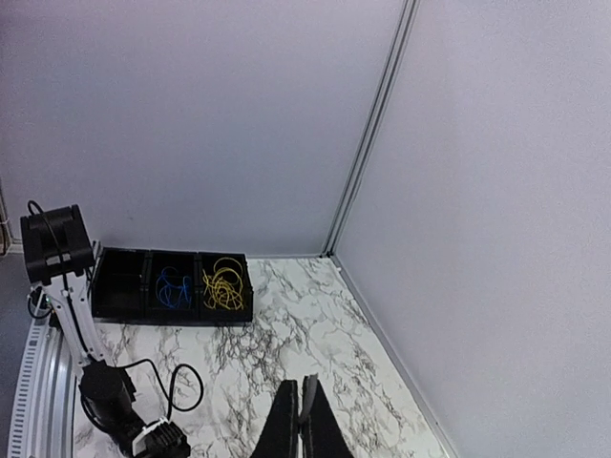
| the surface at (385, 217) camera depth | 85 cm |
| the surface at (440, 218) camera depth | 67 cm |
| the surface at (20, 280) camera depth | 62 cm |
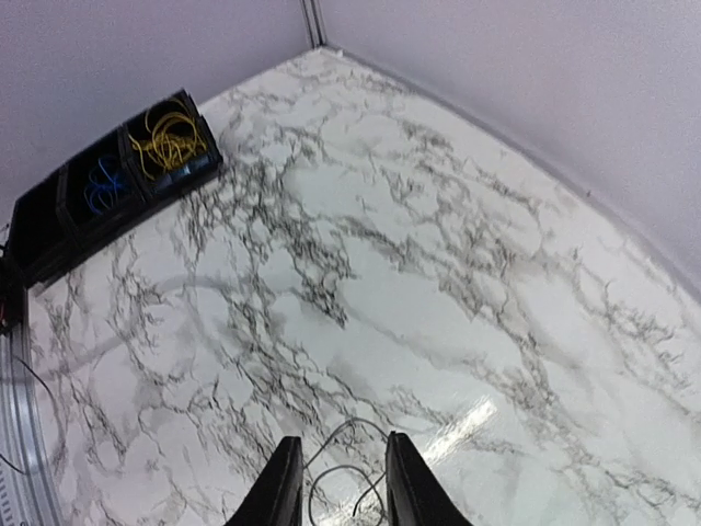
| the surface at (314, 149) camera depth | 51 cm |
| the surface at (252, 258) camera depth | 42 cm |
| the surface at (171, 236) camera depth | 46 cm |
